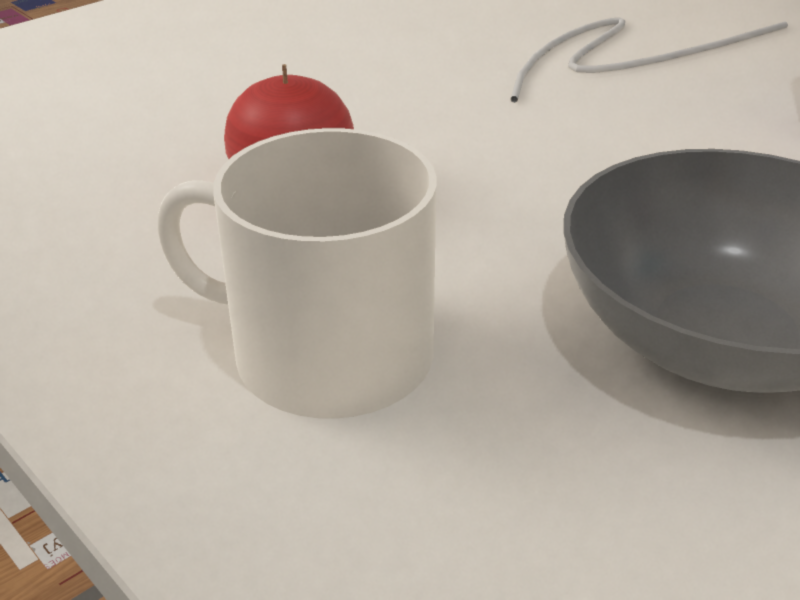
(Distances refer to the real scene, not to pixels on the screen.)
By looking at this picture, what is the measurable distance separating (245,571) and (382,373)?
101 mm

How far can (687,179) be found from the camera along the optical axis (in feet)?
1.693

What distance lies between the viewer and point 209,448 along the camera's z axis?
0.421 meters

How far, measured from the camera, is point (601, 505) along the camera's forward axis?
395mm

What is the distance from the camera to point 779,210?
0.510m

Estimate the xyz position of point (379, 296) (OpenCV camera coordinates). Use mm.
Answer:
(-8, -1, 403)

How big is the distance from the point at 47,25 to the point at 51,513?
50.5 cm

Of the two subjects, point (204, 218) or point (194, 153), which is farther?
point (194, 153)

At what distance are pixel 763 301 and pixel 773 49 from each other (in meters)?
0.327

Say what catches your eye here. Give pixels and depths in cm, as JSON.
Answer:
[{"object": "mug", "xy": [320, 292], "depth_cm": 39.5}]

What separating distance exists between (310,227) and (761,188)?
22.8 cm

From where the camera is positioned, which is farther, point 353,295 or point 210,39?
point 210,39

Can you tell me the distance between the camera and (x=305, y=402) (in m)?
0.431

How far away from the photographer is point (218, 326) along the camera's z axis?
1.595 ft

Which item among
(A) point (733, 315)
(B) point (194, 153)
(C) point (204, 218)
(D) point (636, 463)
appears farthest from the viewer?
(B) point (194, 153)

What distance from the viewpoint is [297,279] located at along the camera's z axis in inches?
15.44

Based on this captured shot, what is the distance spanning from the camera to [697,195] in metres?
0.518

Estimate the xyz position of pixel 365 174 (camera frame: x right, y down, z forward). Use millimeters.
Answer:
(-16, -57, 461)
